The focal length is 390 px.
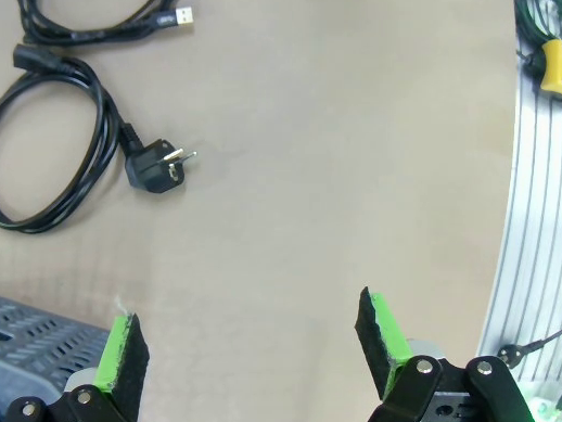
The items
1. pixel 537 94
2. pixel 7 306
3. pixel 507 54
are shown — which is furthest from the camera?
pixel 537 94

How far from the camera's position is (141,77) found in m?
0.30

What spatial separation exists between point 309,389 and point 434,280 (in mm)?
140

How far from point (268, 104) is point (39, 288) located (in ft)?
0.83

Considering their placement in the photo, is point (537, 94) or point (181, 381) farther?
point (537, 94)

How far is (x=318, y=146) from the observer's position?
12.12 inches

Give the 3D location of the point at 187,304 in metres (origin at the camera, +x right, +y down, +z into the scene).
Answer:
(-0.075, 0.075, 0.303)

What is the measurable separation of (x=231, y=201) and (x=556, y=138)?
48.2 cm

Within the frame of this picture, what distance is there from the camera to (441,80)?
31.3 cm

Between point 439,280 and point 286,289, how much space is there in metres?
0.13

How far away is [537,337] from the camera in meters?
0.47

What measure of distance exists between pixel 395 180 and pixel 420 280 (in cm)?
8.6

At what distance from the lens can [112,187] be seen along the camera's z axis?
0.984ft

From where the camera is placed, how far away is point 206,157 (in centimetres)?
30.4

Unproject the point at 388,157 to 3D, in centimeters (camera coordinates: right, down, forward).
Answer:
(8.8, -4.3, 31.1)

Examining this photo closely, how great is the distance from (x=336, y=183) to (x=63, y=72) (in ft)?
0.80

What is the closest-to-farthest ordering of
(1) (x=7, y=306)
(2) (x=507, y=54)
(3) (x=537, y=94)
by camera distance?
(1) (x=7, y=306)
(2) (x=507, y=54)
(3) (x=537, y=94)

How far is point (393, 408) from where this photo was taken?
0.08 m

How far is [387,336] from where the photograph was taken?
11.1 centimetres

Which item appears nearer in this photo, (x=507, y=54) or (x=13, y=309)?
(x=13, y=309)

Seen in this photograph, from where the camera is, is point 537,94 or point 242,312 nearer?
point 242,312

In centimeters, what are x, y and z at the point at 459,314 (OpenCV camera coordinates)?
(15.8, 9.0, 31.5)

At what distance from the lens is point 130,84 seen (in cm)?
30.0
